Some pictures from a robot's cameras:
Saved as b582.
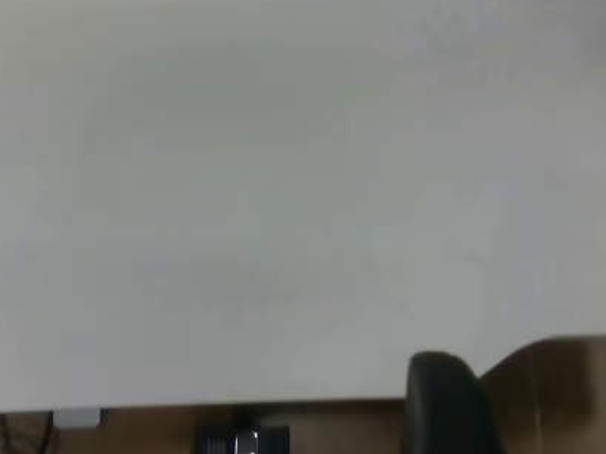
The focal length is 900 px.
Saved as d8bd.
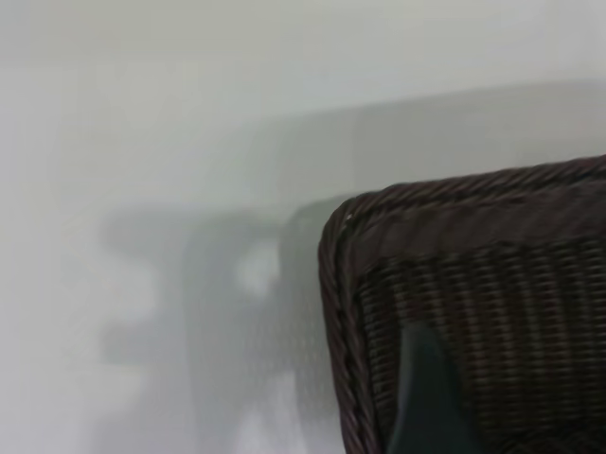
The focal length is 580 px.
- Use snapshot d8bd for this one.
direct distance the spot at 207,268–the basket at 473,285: 18 centimetres.
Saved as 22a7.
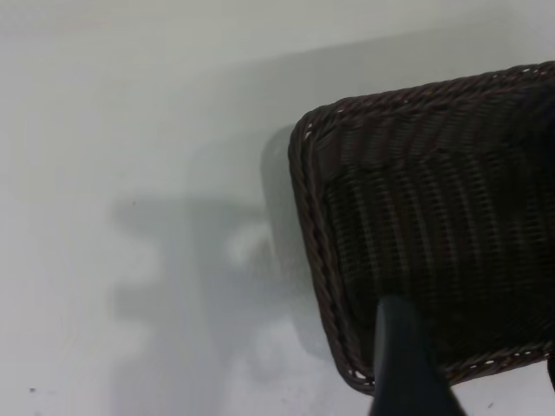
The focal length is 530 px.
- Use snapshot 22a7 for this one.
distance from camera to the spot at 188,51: 45 centimetres.
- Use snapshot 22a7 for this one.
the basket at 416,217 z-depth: 44 centimetres.
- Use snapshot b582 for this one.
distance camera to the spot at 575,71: 45 centimetres.
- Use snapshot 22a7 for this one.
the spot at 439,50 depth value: 48 centimetres.
